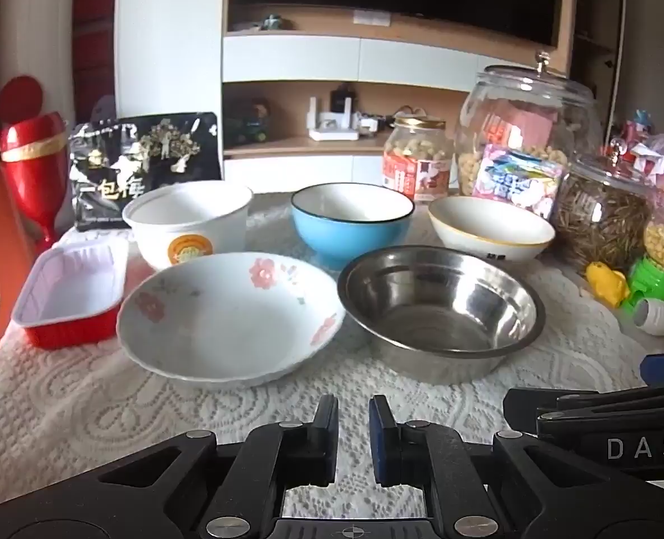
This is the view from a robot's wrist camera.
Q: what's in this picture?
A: a table with a white lacy cloth holds various bowls, a red and white tray, a black bag and some jars of food, with a cabinet in the background.
Q: How far does the blue bowl near column 353, row 223 lie from the point of view of this shot?
A: 41.8 cm
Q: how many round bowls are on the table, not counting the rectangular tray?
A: there are five round bowls.
Q: For the log: distance between the blue bowl near column 353, row 223 and the steel bowl near column 442, row 311?
A: 12.3 cm
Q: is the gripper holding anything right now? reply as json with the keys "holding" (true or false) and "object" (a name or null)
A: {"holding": false, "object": null}
Q: is point column 285, row 54 nearer to camera compared to the tall white bowl near column 188, row 225
A: no
Q: Which one is more in the foreground, point column 493, row 22 or the shallow flowered bowl near column 230, row 316?
A: the shallow flowered bowl near column 230, row 316
